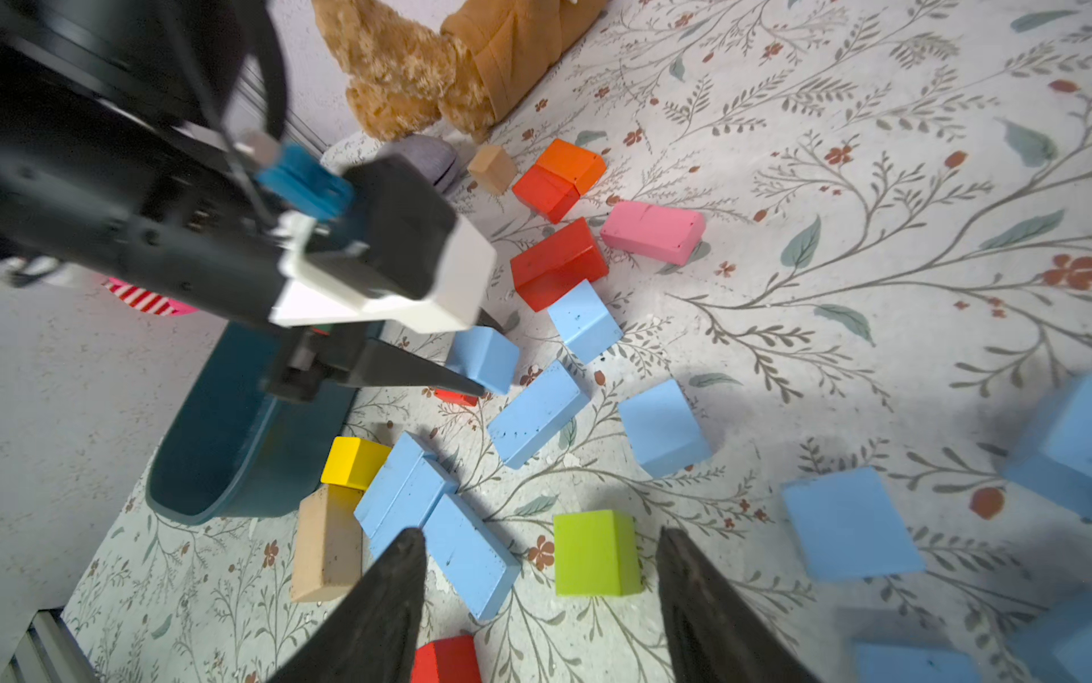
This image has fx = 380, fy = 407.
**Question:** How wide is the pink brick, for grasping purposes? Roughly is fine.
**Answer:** 31 mm

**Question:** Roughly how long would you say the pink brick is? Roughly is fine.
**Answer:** 61 mm

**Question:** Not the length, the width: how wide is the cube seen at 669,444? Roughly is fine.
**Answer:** 30 mm

